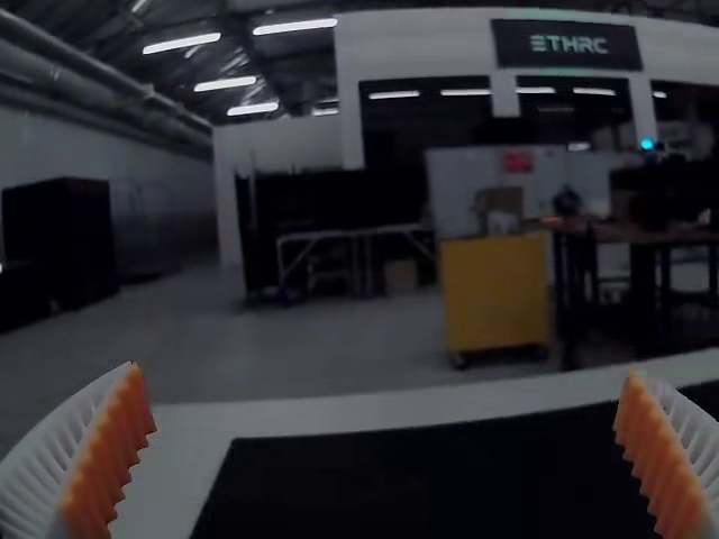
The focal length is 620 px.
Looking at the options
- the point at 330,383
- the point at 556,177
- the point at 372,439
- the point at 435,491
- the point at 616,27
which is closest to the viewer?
the point at 435,491

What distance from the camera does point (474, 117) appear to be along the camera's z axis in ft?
22.442

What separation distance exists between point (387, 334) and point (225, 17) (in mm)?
5445

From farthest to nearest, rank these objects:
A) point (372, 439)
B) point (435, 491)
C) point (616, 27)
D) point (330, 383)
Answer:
point (616, 27) > point (330, 383) > point (372, 439) > point (435, 491)

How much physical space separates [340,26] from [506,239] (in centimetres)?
425.3

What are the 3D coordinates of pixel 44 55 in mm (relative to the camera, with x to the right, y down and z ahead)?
(-4039, -2651, 5728)

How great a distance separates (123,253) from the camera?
7.534m

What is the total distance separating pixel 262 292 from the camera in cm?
718.8

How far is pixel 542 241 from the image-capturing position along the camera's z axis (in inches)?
158.21

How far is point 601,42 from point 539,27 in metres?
0.800

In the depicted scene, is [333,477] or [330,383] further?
[330,383]

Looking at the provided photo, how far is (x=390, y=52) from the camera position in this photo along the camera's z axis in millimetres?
6911

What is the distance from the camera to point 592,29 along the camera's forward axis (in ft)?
22.079

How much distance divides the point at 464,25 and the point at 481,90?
2.867 feet

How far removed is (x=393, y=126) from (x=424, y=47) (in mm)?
1058

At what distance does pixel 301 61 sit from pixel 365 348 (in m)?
6.267

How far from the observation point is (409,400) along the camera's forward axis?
3.529 feet

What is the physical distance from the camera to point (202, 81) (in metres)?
9.255

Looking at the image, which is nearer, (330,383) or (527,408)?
(527,408)

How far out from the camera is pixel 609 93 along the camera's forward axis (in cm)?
661.4

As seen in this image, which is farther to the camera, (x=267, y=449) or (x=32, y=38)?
(x=32, y=38)

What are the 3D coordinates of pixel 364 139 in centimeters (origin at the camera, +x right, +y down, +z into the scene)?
(-26.1, -160.6, 693.7)

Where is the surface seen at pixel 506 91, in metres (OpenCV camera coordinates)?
(1.379, -2.200, 6.818)
